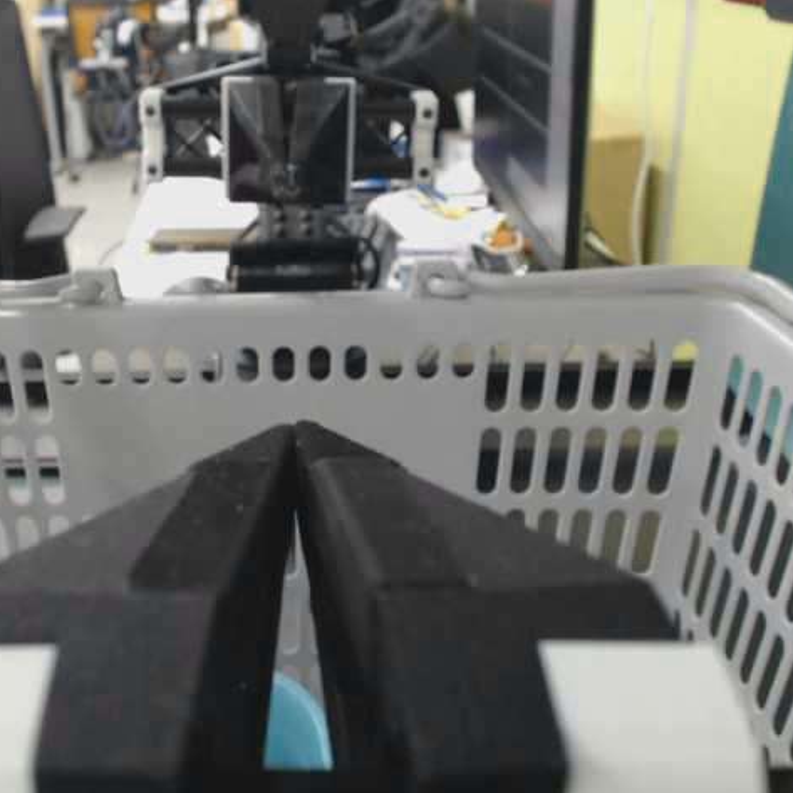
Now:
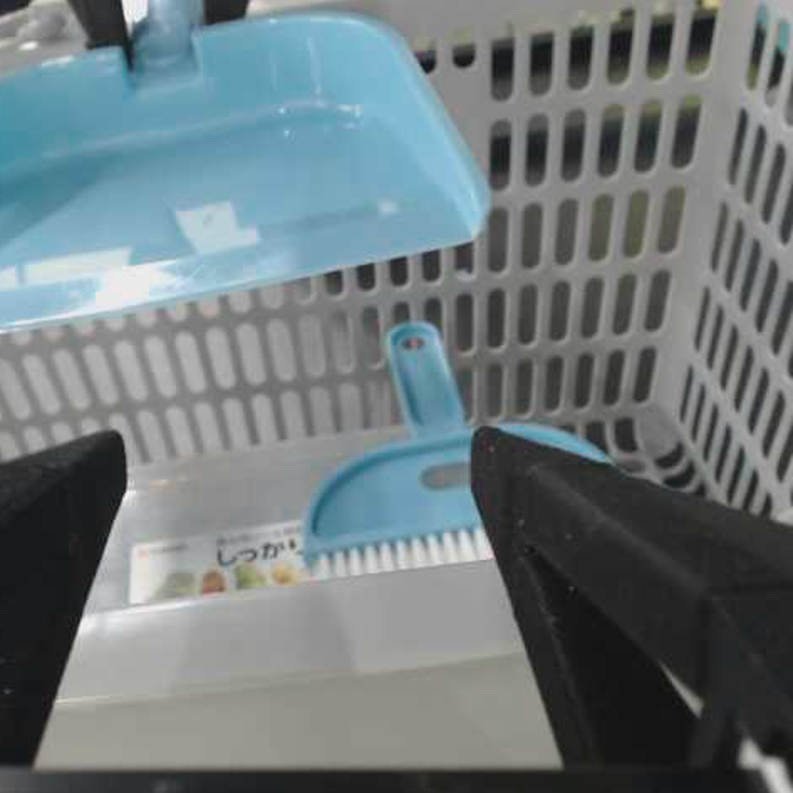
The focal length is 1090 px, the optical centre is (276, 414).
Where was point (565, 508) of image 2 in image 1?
on the gripper
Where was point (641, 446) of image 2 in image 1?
hidden
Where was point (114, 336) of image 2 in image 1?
hidden
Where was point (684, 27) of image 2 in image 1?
[664, 370]
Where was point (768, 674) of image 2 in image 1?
on the gripper
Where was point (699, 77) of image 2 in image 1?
[677, 413]
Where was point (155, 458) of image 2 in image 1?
hidden
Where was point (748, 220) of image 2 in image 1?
[719, 549]
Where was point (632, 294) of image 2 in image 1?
hidden
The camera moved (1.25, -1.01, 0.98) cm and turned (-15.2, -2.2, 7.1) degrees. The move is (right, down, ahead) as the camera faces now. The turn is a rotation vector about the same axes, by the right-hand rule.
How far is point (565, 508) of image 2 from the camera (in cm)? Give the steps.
Match in image 1: it moves with the camera, so can't triangulate
Depth ≈ 11.6 cm
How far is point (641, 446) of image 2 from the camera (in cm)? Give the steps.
Match in image 1: hidden, so can't triangulate
Depth ≈ 48.5 cm
